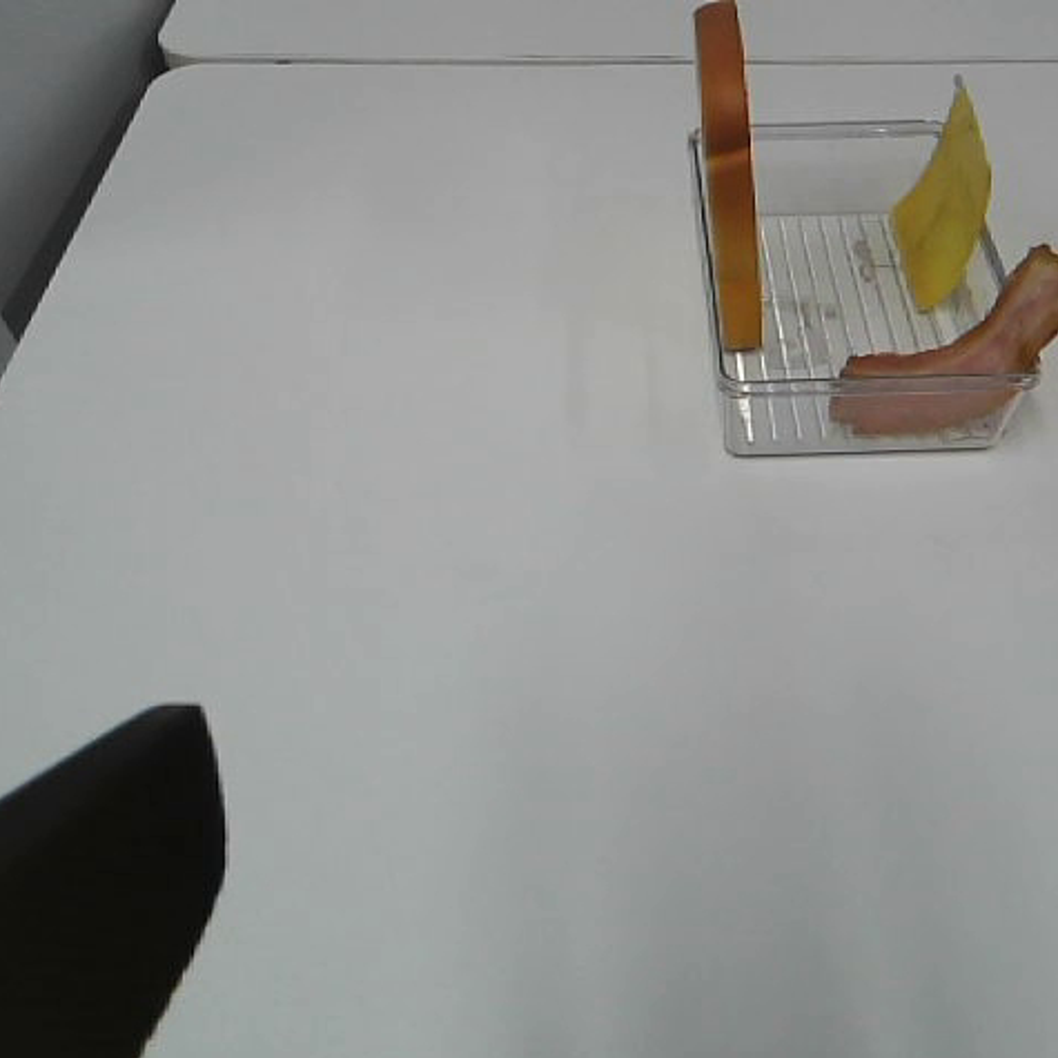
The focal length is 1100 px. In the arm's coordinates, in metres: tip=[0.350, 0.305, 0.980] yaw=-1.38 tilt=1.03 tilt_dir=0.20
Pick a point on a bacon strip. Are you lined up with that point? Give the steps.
Bacon strip: at (1034, 306)
Going straight down, the gripper lands: below the picture
Error right in the picture: about 0.156 m
Error up in the picture: about 0.288 m
Picture right, in the arm's axes = (cos(yaw), sin(yaw)) = (cos(-1.38), sin(-1.38)) = (0.190, -0.982)
Picture up, in the arm's axes = (-sin(yaw), cos(yaw)) = (0.982, 0.190)
Move = error right * picture right + error up * picture up = 0.156 * (0.190, -0.982) + 0.288 * (0.982, 0.190) = (0.312, -0.098) m
New position = tip + move = (0.350, 0.305) + (0.312, -0.098) = (0.662, 0.207) m
Distance to move = sqrt(0.312^2 + (-0.098)^2) = 0.327 m
Lined up (within 0.02 m)? 0.327 >= 0.02, so no
